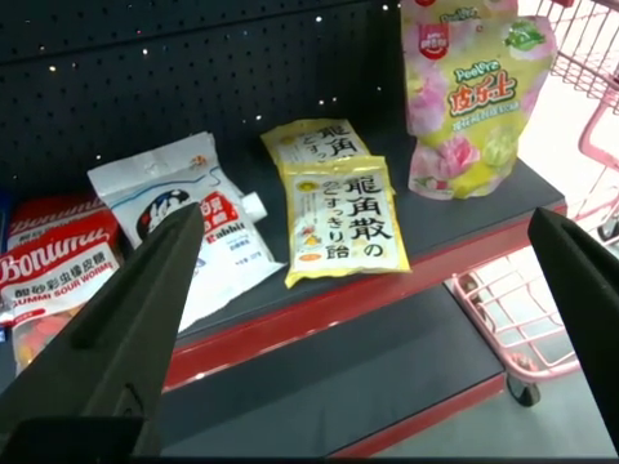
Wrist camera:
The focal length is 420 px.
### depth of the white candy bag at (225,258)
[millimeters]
The depth is 446 millimetres.

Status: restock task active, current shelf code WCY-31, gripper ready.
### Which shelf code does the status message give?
The status message gives the shelf code WCY-31.

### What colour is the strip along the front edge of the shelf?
Red

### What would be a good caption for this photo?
Bags of sweets sit on a dark store shelf beside a shopping cart, seen between a robot's gripper fingers.

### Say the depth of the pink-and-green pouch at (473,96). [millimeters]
I'd estimate 462 millimetres.

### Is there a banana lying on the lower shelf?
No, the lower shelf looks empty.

